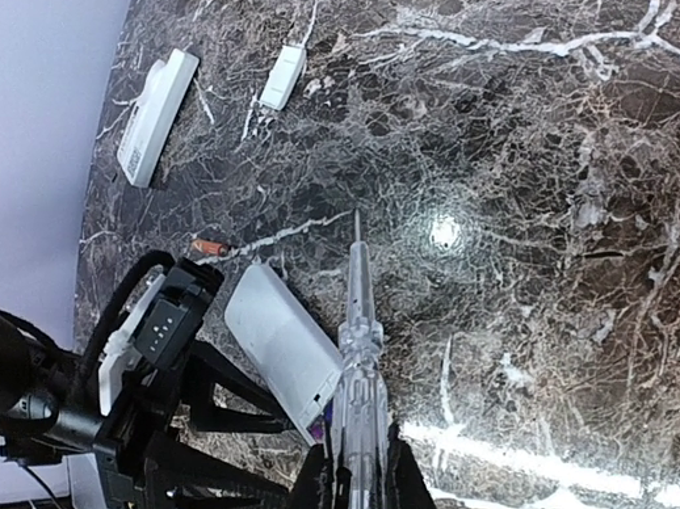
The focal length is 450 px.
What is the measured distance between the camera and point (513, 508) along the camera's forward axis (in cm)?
18.3

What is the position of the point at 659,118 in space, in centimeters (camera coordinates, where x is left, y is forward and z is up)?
(-13.9, 15.4, 5.8)

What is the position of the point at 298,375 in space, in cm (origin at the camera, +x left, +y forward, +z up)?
(2.4, 25.6, -7.1)

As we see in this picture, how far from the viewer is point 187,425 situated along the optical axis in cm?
37.0

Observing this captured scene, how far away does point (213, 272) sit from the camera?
0.695 ft

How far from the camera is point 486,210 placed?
209 mm

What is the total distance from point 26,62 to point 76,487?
70.0 centimetres

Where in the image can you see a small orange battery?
(210, 247)

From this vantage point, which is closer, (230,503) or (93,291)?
(230,503)

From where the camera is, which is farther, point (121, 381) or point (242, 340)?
point (242, 340)

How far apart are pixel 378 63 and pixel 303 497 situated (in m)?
0.25

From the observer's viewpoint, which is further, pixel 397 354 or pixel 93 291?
pixel 93 291

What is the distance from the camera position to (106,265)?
0.52 m

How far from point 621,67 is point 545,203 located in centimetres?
7.6

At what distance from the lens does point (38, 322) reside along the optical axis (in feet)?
1.97

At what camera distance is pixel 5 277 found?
0.56m

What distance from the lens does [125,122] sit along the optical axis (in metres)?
0.53

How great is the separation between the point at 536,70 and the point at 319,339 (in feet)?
0.61
